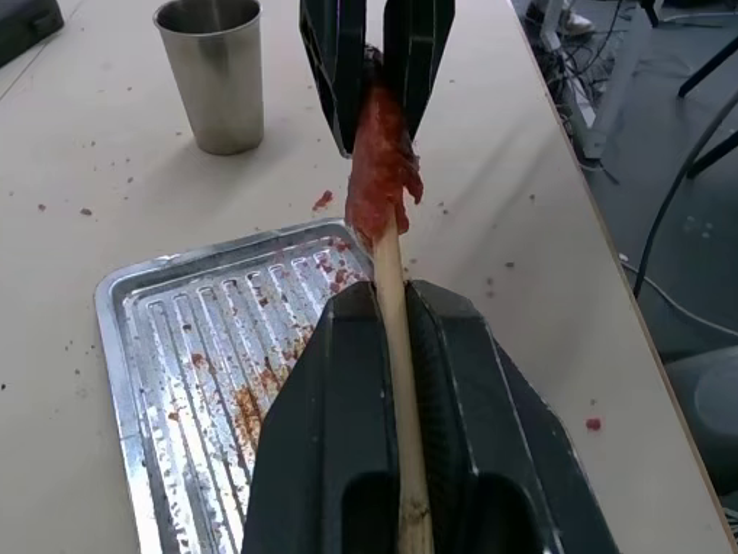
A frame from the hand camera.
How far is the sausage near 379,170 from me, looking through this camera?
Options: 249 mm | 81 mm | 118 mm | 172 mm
118 mm
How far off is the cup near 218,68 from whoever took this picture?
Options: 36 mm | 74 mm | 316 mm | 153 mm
316 mm
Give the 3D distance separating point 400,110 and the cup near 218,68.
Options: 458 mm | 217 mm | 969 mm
217 mm
